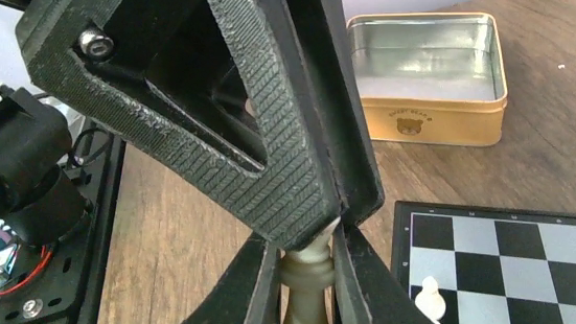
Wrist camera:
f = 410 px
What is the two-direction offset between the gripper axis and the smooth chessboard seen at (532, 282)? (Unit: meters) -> 0.160 right, then 0.162 down
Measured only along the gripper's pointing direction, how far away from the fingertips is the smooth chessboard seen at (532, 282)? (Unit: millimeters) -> 132
